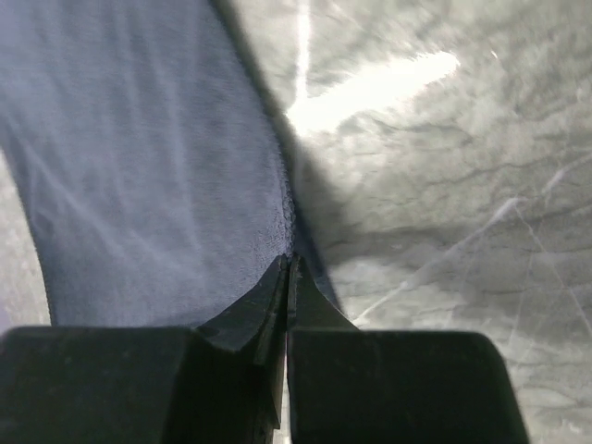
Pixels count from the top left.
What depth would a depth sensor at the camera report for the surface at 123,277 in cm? 29.0 cm
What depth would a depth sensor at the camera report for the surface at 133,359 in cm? 3.2 cm
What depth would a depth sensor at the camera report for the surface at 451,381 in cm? 3.1 cm
